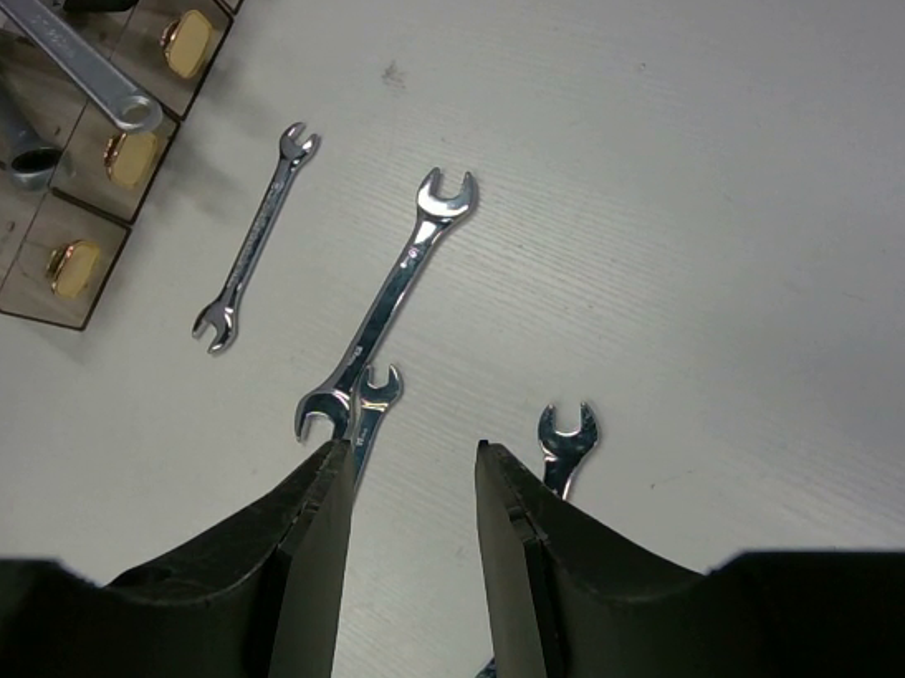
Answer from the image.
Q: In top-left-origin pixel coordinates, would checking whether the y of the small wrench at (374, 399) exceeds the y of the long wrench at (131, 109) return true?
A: yes
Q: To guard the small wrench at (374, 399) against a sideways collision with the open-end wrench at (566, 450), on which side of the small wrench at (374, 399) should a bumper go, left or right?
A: right
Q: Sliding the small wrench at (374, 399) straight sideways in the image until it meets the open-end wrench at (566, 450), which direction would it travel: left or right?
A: right
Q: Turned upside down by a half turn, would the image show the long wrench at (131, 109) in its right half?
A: yes
